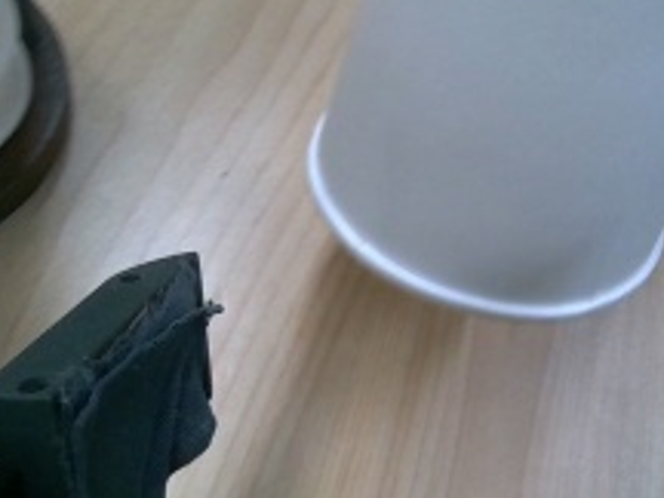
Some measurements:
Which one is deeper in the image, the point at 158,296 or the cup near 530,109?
The cup near 530,109.
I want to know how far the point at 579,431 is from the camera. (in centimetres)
Around 17.7 cm.
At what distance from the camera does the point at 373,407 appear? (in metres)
Around 0.171 m.
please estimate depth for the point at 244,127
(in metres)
Around 0.209 m.
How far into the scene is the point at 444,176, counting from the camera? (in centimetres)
Around 13.2 cm.
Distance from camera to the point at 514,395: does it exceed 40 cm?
Nope.
